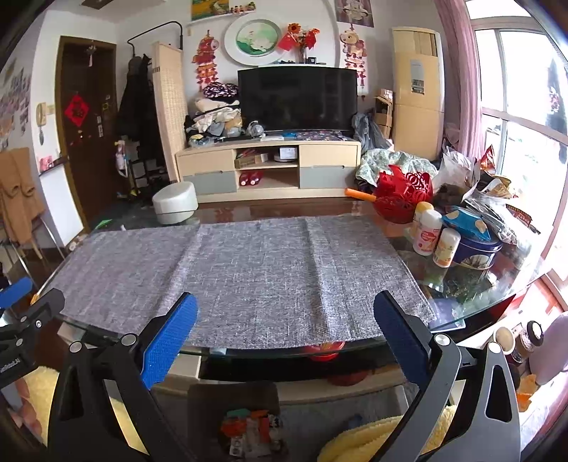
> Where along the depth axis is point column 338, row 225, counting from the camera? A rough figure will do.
0.59 m.
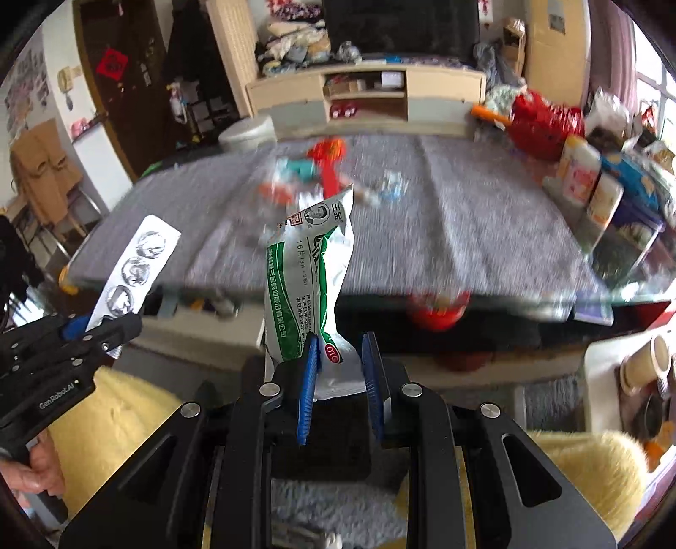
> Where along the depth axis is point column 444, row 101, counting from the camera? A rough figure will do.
1.18 m.
